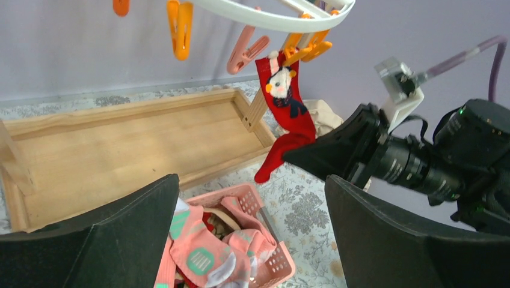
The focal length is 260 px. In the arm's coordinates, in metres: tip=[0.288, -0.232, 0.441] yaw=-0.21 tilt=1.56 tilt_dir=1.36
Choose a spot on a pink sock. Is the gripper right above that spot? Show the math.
Pink sock: pixel (211, 263)
Spot straight below the gripper: below the picture
Offset right in the picture ~ 0.073 m
Offset up in the picture ~ 0.052 m
Picture right, in the arm's axes = (cos(yaw), sin(yaw)) = (cos(-0.21), sin(-0.21)) = (0.978, -0.208)
Picture up, in the arm's axes = (-sin(yaw), cos(yaw)) = (0.208, 0.978)
Move = offset right * picture right + offset up * picture up = 0.073 * (0.978, -0.208) + 0.052 * (0.208, 0.978) = (0.082, 0.036) m
Target = tip + move = (0.288, -0.232) + (0.082, 0.036) = (0.370, -0.196) m
Distance to move = sqrt(0.082**2 + 0.036**2) = 0.090 m
Lined up (within 0.02 m)? 0.090 >= 0.02, so no
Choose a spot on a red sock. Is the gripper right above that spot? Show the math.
Red sock: pixel (276, 76)
Spot straight below the gripper: below the picture
Offset right in the picture ~ 0.054 m
Offset up in the picture ~ 0.199 m
Picture right, in the arm's axes = (cos(yaw), sin(yaw)) = (cos(-0.21), sin(-0.21)) = (0.978, -0.208)
Picture up, in the arm's axes = (-sin(yaw), cos(yaw)) = (0.208, 0.978)
Move = offset right * picture right + offset up * picture up = 0.054 * (0.978, -0.208) + 0.199 * (0.208, 0.978) = (0.094, 0.183) m
Target = tip + move = (0.288, -0.232) + (0.094, 0.183) = (0.382, -0.049) m
Distance to move = sqrt(0.094**2 + 0.183**2) = 0.206 m
Lined up (within 0.02 m)? 0.206 >= 0.02, so no
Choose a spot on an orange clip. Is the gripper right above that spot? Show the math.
Orange clip: pixel (179, 11)
Spot straight below the gripper: below the picture
Offset right in the picture ~ -0.074 m
Offset up in the picture ~ 0.186 m
Picture right, in the arm's axes = (cos(yaw), sin(yaw)) = (cos(-0.21), sin(-0.21)) = (0.978, -0.208)
Picture up, in the arm's axes = (-sin(yaw), cos(yaw)) = (0.208, 0.978)
Move = offset right * picture right + offset up * picture up = -0.074 * (0.978, -0.208) + 0.186 * (0.208, 0.978) = (-0.034, 0.197) m
Target = tip + move = (0.288, -0.232) + (-0.034, 0.197) = (0.254, -0.035) m
Distance to move = sqrt((-0.034)**2 + 0.197**2) = 0.200 m
Lined up (within 0.02 m)? 0.200 >= 0.02, so no
